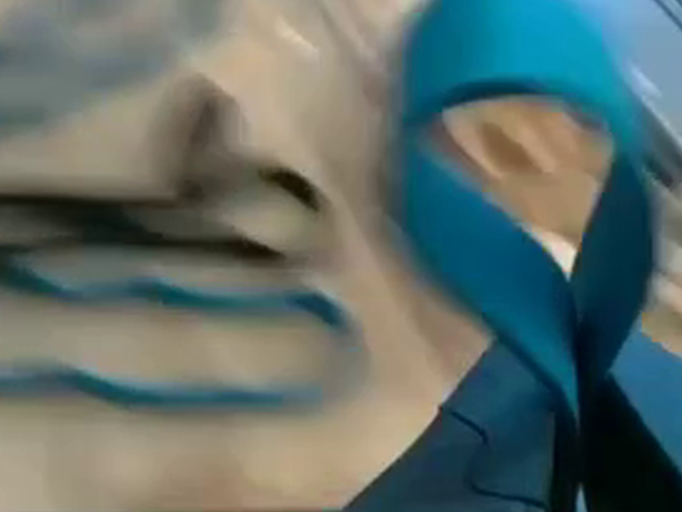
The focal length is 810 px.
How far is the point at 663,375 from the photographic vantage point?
0.078 meters

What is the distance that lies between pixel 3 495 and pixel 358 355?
0.406 feet

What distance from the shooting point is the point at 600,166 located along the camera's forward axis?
0.356 meters

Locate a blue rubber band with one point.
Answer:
(520, 128)

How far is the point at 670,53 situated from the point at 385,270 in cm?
177.0

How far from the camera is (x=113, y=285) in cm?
32.4

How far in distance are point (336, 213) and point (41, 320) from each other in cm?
11.9

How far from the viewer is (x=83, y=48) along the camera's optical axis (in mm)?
386

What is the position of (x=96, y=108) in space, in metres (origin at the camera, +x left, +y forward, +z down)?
(0.103, 0.369, -0.064)

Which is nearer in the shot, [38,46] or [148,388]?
[148,388]

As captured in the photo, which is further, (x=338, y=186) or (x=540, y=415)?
(x=338, y=186)

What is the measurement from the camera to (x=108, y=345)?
1.025 feet

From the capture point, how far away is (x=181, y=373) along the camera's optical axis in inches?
12.23

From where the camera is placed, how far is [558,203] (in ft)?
1.114

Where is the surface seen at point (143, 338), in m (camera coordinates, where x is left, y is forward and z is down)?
(0.069, 0.316, 0.029)

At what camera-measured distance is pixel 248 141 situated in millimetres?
372

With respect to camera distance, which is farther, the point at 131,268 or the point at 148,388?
the point at 131,268

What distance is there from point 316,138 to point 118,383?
13.8 centimetres
